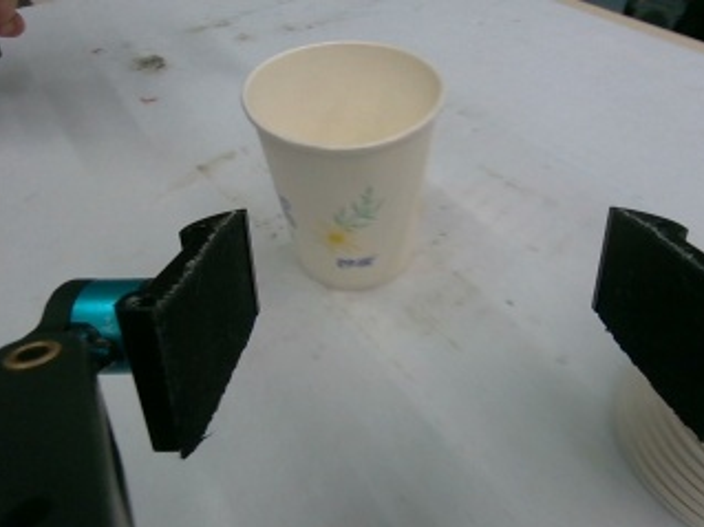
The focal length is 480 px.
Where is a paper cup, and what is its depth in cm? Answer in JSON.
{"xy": [340, 98], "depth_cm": 19.5}
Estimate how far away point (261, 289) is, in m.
0.208
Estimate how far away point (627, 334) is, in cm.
9.0
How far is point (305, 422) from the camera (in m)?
0.168
